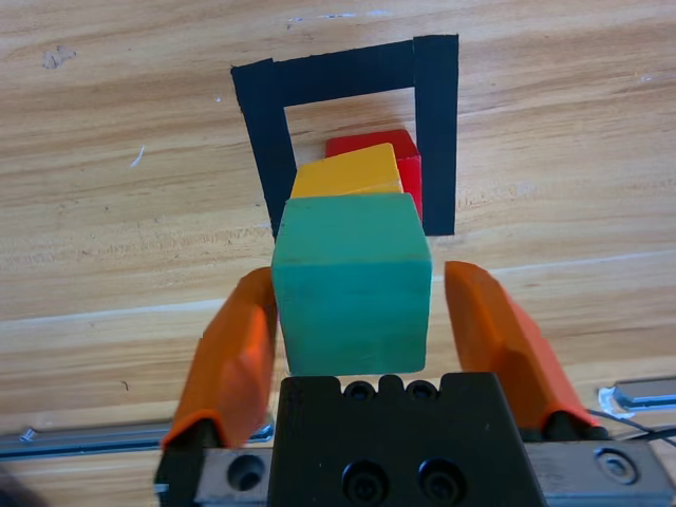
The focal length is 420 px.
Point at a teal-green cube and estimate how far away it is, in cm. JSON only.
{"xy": [351, 259], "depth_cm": 10.3}
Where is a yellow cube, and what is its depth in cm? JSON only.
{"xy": [362, 171], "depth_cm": 14.4}
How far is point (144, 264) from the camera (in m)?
0.248
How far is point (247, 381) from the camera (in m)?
0.100
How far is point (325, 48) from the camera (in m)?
0.184
